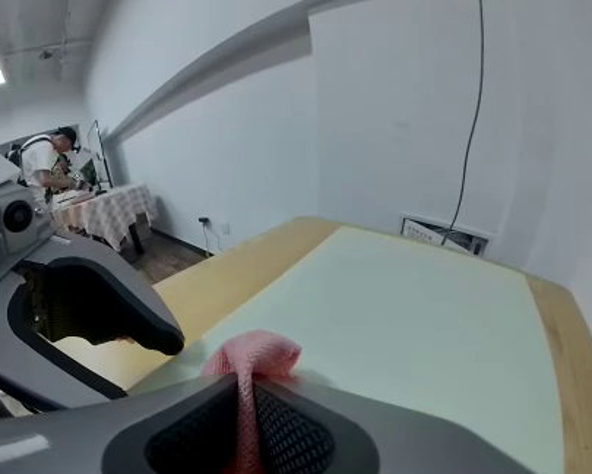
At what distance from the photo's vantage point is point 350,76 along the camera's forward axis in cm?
70.8

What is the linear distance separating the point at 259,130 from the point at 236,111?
0.21 m

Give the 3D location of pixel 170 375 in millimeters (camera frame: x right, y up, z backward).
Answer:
(-74, -85, -104)

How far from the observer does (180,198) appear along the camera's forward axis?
1.88m

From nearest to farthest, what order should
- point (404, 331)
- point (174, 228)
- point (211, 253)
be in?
1. point (404, 331)
2. point (211, 253)
3. point (174, 228)

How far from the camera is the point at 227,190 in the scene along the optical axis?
145.8 centimetres

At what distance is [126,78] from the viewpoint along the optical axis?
153.3 cm

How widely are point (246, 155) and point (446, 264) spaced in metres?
1.22

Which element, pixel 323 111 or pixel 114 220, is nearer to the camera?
pixel 323 111

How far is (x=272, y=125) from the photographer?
1.08 meters

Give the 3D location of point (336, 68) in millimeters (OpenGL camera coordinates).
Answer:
(169, 601, -716)

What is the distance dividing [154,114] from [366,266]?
230.9 cm

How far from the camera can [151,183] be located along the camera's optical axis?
2.18 meters

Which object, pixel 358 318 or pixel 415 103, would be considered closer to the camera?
pixel 358 318

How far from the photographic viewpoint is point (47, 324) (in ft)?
0.26

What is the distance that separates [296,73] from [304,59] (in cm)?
7.5

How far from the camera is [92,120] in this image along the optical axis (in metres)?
2.66

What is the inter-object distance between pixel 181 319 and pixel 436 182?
0.79m

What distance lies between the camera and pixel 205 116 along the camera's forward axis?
132.2cm

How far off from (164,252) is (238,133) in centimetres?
159.4

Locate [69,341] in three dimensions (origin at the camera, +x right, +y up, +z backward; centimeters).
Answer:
(-28.6, -13.2, -17.1)

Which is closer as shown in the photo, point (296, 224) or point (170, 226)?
point (296, 224)

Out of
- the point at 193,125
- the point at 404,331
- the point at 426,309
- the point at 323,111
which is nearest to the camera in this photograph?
the point at 404,331
